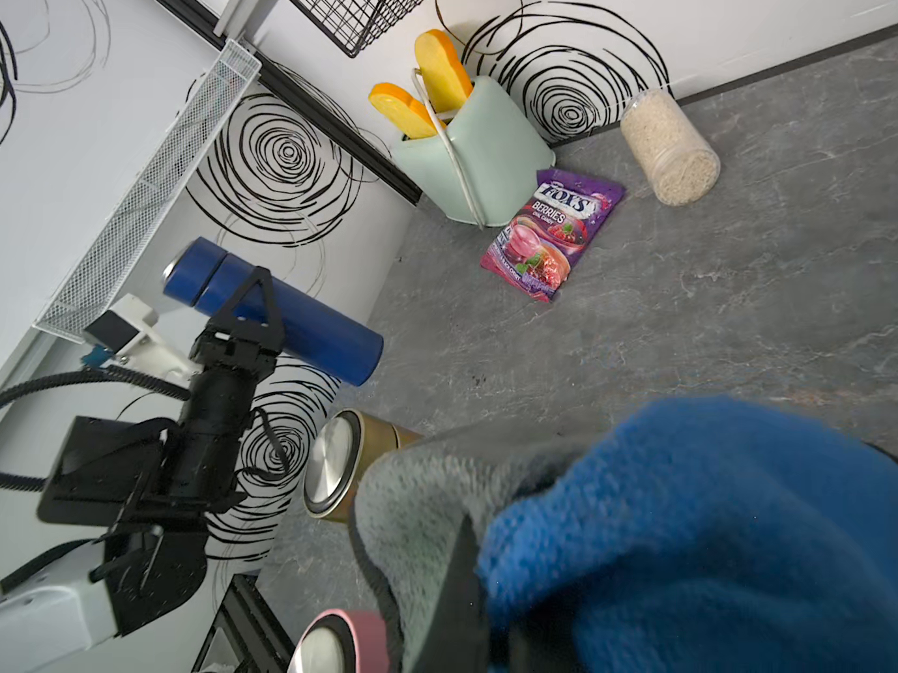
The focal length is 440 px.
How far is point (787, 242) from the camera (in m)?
0.377
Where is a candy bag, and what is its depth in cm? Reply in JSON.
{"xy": [550, 237], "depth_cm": 53.2}
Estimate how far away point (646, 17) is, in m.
0.503
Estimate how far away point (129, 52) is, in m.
0.656
